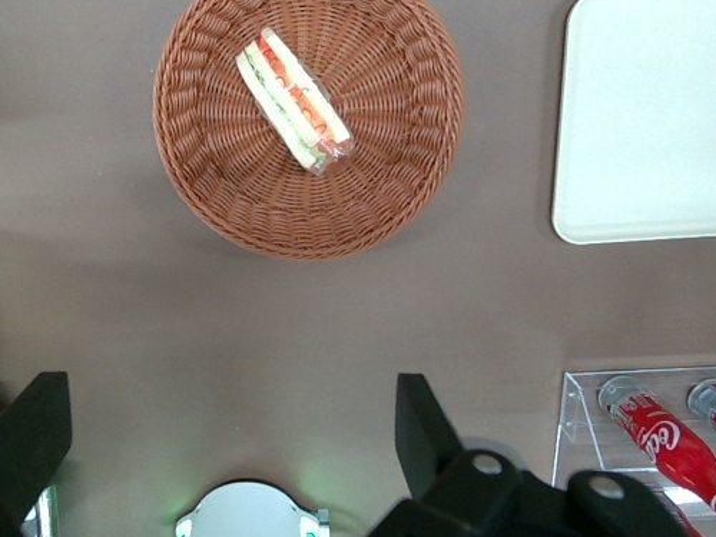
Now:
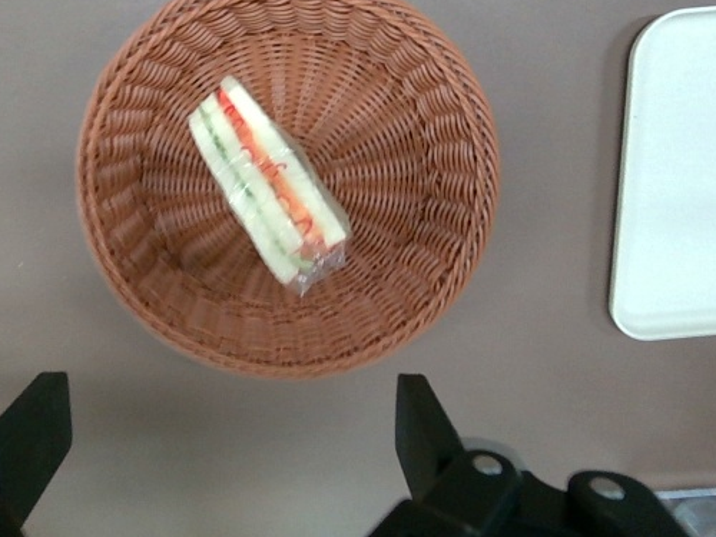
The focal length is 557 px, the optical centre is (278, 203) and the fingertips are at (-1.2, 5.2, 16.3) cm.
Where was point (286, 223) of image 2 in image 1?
[308, 127]
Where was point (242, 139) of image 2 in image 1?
[277, 71]
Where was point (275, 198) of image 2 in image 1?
[300, 111]
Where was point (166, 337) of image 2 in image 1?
[213, 224]
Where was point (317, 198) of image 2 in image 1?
[330, 111]
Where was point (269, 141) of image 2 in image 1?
[297, 72]
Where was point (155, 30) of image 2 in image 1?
out of view
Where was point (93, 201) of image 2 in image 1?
[164, 117]
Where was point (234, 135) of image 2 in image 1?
[270, 69]
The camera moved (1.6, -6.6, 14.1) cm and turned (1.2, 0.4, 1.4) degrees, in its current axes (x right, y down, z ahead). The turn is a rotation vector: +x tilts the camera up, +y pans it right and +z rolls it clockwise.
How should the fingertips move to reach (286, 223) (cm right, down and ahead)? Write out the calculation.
Same point in image 1: (308, 127)
Lens distortion: small
Without the rotation = (308, 127) rotated by (-1.2, -0.4, -1.4) degrees = (302, 138)
Shift in y = 138 - 223 = -85 px
Pixels from centre = 138 - 203 = -65 px
Depth = (focal length * move down - pixels from centre * move ahead) / shift = (557 * (-6.6) - (-65) * 14.1) / (-85) = (-3676.2 - (-916.5)) / (-85) = -2759.7 / (-85) = 32.5 cm
Right of the camera = (x - centre x) * depth / focal length = (286 - 278) * 32.5 / 557 = 0.5 cm
Down from the camera = (y - centre y) * depth / focal length = (223 - 203) * 32.5 / 557 = 1.2 cm
Offset = (right, down, depth) - fingertips = (0.5, 1.2, 32.5) - (-1.2, 5.2, 16.3) = (1.7, -4.0, 16.2) cm
Between the fingers? no
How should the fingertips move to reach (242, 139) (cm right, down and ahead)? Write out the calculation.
Same point in image 1: (277, 71)
Lens distortion: small
Without the rotation = (277, 71) rotated by (-1.2, -0.4, -1.4) degrees = (270, 83)
Shift in y = 83 - 139 = -56 px
Pixels from centre = 83 - 203 = -120 px
Depth = (focal length * move down - pixels from centre * move ahead) / shift = (557 * (-6.6) - (-120) * 14.1) / (-56) = (-3676.2 - (-1692)) / (-56) = -1984.2 / (-56) = 35.4 cm
Right of the camera = (x - centre x) * depth / focal length = (242 - 278) * 35.4 / 557 = -2.3 cm
Down from the camera = (y - centre y) * depth / focal length = (139 - 203) * 35.4 / 557 = -4.1 cm
Offset = (right, down, depth) - fingertips = (-2.3, -4.1, 35.4) - (-1.2, 5.2, 16.3) = (-1.1, -9.3, 19.1) cm
Between the fingers? no
